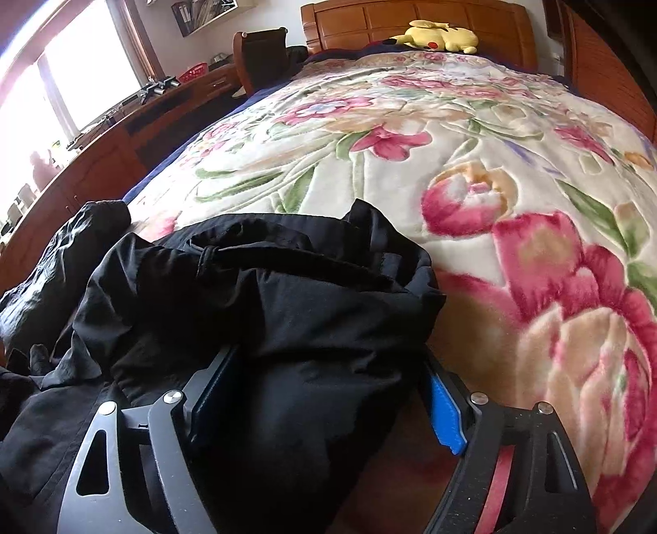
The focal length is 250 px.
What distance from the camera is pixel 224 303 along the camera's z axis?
4.23 inches

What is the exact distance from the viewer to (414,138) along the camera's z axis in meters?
0.273

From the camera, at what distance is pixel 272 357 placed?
0.330 ft

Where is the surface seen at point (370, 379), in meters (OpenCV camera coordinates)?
(0.017, 0.037, 0.092)

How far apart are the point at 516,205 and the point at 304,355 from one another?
0.213 metres

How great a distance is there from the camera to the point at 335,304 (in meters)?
0.103

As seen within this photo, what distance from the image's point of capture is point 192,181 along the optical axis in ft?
1.204

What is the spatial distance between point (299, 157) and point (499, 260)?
0.858ft

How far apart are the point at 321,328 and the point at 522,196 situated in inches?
8.77

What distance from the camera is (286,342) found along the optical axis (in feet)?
0.328

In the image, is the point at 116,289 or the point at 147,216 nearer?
the point at 116,289

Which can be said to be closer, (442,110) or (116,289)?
(116,289)

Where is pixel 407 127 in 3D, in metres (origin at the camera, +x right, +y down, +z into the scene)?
(0.112, -0.214, 0.299)

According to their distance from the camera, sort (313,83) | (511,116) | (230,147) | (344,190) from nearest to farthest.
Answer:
1. (344,190)
2. (511,116)
3. (230,147)
4. (313,83)

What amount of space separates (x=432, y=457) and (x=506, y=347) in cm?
7.1

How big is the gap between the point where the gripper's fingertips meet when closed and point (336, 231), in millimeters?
68

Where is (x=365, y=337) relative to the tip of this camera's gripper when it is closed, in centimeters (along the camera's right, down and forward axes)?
(1.4, -1.5, -3.2)

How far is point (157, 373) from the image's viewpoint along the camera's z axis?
106 millimetres

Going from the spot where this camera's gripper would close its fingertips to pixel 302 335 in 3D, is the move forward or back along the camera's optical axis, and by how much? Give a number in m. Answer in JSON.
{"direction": "back", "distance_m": 0.029}

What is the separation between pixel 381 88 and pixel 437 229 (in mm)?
558

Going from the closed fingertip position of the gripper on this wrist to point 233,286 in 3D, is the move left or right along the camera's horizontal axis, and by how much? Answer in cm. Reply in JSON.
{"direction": "left", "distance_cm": 4.4}

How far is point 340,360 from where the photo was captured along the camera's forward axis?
9.7 centimetres

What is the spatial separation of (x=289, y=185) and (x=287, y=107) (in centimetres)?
43.4

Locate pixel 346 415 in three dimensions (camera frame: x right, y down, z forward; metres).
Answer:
(0.007, 0.048, 0.083)

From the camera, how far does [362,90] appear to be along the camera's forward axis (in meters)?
0.511

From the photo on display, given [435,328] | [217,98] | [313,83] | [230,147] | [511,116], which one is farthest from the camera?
[217,98]
